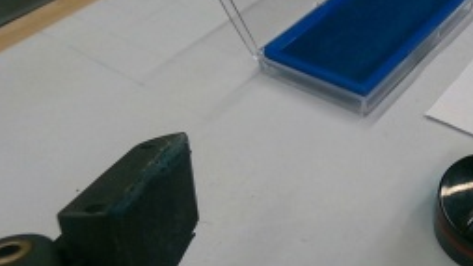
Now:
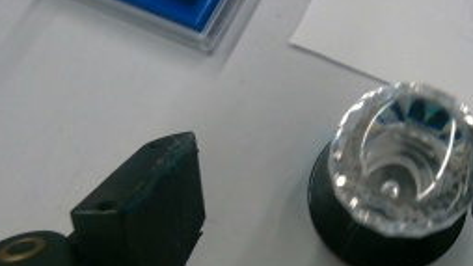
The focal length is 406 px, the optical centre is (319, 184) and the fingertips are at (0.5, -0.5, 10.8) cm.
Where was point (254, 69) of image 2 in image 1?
[395, 128]
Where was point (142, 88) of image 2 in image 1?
[310, 131]
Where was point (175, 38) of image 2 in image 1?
[343, 104]
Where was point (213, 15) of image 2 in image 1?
[374, 89]
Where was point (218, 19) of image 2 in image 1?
[377, 93]
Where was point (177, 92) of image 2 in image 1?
[336, 136]
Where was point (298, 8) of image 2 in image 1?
[432, 97]
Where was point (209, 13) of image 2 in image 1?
[372, 87]
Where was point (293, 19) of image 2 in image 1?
[427, 102]
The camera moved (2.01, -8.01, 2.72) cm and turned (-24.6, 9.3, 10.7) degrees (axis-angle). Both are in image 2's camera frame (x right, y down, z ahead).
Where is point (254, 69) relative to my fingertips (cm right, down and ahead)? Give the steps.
In image 1: (395, 128)
Lens distortion: small
With the camera's turn undone = (395, 128) rotated by (24.6, -9.3, -10.7) degrees = (303, -81)
Parallax in y = -81 - 69 = -150 px
Pixels from centre = -81 - 184 = -265 px
Depth = (focal length * move down - pixels from centre * move ahead) / parallax = (406 * (-8.01) - (-265) * 2.72) / (-150) = (-3252.06 - (-720.8)) / (-150) = -2531.26 / (-150) = 16.9 cm
Right of the camera = (x - centre x) * depth / focal length = (254 - 319) * 16.9 / 406 = -2.7 cm
Down from the camera = (y - centre y) * depth / focal length = (69 - 184) * 16.9 / 406 = -4.8 cm
From the fingertips = (right, down, depth) - fingertips = (-2.7, -4.8, 16.9) - (0.5, -0.5, 10.8) = (-3.2, -4.3, 6.1) cm
If I closed now, would that point be between the fingertips? no
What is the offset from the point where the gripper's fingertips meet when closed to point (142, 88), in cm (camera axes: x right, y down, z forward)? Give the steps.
In image 1: (310, 131)
Lens distortion: small
With the camera's turn undone = (310, 131) rotated by (24.6, -9.3, -10.7) degrees = (205, -62)
Parallax in y = -62 - 88 = -150 px
Pixels from centre = -62 - 184 = -246 px
Depth = (focal length * move down - pixels from centre * move ahead) / parallax = (406 * (-8.01) - (-246) * 2.72) / (-150) = (-3252.06 - (-669.12)) / (-150) = -2582.94 / (-150) = 17.2 cm
Right of the camera = (x - centre x) * depth / focal length = (142 - 319) * 17.2 / 406 = -7.5 cm
Down from the camera = (y - centre y) * depth / focal length = (88 - 184) * 17.2 / 406 = -4.1 cm
From the fingertips = (right, down, depth) - fingertips = (-7.5, -4.1, 17.2) - (0.5, -0.5, 10.8) = (-8.0, -3.6, 6.4) cm
If I closed now, would that point be between the fingertips? no
